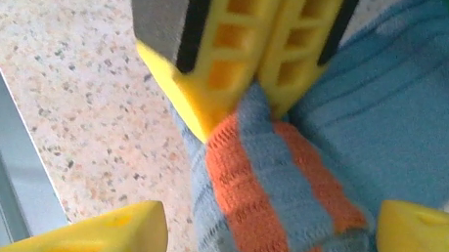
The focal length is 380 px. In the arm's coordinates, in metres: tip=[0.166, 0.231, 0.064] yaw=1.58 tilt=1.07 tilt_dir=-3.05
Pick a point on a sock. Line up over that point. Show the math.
Sock: pixel (421, 124)
Where the gripper would land: (271, 221)
Gap right in the picture ≈ 0.053 m
Gap up in the picture ≈ 0.046 m
Picture right, in the arm's axes = (cos(yaw), sin(yaw)) = (cos(1.58), sin(1.58)) = (-0.009, 1.000)
Picture up, in the arm's axes = (-sin(yaw), cos(yaw)) = (-1.000, -0.009)
Move = gap right × picture right + gap up × picture up = 0.053 × (-0.009, 1.000) + 0.046 × (-1.000, -0.009) = (-0.046, 0.053) m
New position = tip + move = (0.166, 0.231) + (-0.046, 0.053) = (0.120, 0.284) m
Distance to move = √((-0.046)² + 0.053²) = 0.070 m
Lined up before moving (within 0.02 m)? 0.070 ≥ 0.02, so no
